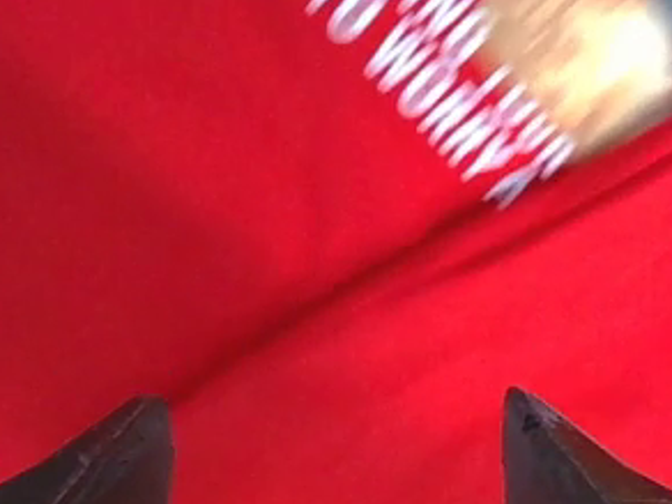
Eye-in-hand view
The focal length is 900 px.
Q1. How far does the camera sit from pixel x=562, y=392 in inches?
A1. It's roughly 9 inches from the lens.

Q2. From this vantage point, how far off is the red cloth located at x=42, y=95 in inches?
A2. 7 inches, roughly.

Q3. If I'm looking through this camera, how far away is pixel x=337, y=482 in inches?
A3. Its depth is about 9 inches.

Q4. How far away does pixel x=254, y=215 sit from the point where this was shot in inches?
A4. Somewhere near 8 inches.

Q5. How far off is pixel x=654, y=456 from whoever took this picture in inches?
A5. It's 9 inches away.

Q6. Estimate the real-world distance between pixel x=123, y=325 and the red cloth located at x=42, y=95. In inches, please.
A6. ~2 inches

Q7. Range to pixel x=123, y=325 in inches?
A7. Roughly 8 inches.

